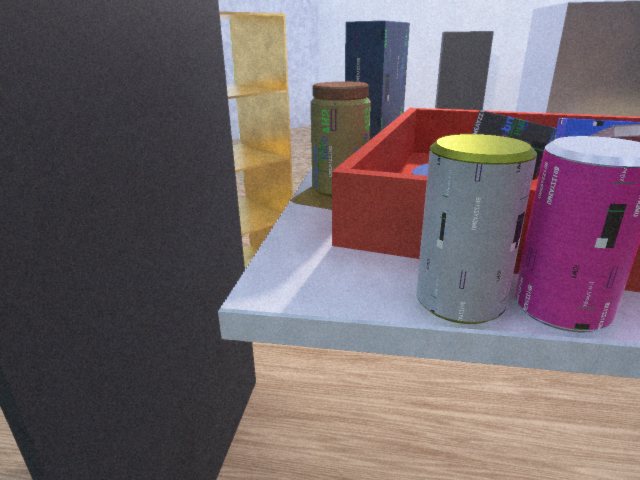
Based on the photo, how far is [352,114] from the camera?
50.5 centimetres

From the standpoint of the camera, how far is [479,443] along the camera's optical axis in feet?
3.281

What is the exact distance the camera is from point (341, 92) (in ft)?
1.624

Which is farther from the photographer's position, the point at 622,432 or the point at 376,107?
the point at 622,432

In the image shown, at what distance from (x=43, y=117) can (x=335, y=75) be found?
420.0 cm

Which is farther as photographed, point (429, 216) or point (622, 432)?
point (622, 432)

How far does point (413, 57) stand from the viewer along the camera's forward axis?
11.884 feet

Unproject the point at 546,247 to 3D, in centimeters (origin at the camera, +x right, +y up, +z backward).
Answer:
(15.0, -0.5, -28.7)

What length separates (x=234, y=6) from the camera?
11.907 ft

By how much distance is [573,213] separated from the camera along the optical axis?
26.7 centimetres

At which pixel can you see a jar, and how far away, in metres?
(337, 128), 0.510 metres

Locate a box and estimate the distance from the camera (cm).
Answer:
(378, 66), 64.5 cm

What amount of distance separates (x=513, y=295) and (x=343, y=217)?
16.0cm

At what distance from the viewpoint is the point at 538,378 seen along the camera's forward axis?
118.5 cm

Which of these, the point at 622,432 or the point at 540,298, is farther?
the point at 622,432

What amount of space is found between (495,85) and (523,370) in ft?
8.525

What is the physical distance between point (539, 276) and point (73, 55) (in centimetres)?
48.2

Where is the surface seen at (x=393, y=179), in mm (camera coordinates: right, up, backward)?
(64, 52, -376)

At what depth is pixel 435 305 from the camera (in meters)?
0.310
